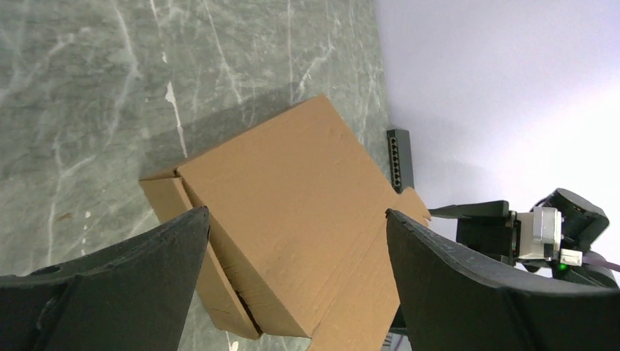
### For this image, determine the depth of the paper box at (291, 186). Report lengths in meters.
0.329 m

### What is the lateral distance, with direction, from the gripper tips to the paper box in meters?
0.014 m to the left

